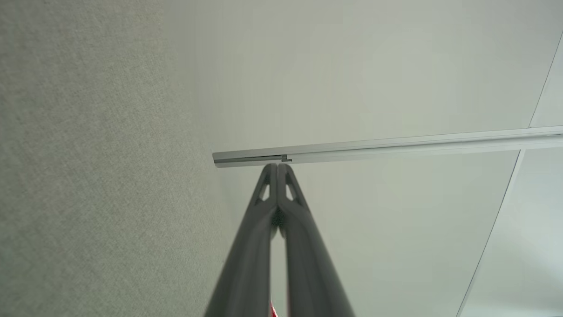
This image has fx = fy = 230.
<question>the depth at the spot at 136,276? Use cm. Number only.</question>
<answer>20.9</answer>
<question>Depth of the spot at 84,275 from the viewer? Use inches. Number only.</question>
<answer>6.4</answer>
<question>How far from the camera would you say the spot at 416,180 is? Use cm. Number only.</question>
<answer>76.9</answer>
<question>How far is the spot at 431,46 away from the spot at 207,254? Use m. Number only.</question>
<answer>0.715</answer>
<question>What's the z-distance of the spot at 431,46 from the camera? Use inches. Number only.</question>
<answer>23.0</answer>
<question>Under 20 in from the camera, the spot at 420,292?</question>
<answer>No</answer>
